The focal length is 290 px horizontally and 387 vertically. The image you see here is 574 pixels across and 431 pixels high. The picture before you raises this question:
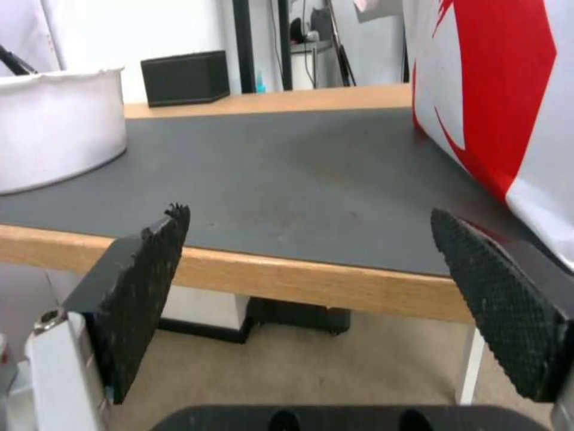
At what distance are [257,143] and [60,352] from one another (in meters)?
0.381

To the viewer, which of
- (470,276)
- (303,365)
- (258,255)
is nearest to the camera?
(470,276)

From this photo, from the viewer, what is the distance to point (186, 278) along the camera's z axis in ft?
0.825

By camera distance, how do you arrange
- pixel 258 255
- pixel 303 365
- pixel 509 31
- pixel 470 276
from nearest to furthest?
pixel 470 276
pixel 509 31
pixel 258 255
pixel 303 365

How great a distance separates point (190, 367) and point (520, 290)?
4.079ft

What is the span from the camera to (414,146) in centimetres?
36.1

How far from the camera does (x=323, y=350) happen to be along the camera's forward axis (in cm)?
114.2

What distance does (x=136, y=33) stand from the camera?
2.996 ft

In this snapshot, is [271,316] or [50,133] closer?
[50,133]

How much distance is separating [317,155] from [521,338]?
30.0cm

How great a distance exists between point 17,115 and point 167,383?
0.980 meters

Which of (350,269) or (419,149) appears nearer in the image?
(350,269)

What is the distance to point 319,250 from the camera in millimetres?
224

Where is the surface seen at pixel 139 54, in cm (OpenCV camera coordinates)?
(-48.1, -38.6, 93.4)

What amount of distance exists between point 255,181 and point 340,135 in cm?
15.9

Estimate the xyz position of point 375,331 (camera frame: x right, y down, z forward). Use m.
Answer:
(0.354, 0.356, 1.182)

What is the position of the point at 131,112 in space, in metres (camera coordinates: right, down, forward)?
(-0.440, -0.213, 0.814)

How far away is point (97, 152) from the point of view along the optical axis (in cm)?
40.5

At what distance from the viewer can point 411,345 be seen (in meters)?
1.115

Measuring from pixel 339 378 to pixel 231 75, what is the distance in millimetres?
920

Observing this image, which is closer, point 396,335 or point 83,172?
point 83,172

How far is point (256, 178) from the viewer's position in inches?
13.17

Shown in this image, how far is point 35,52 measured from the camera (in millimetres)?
972
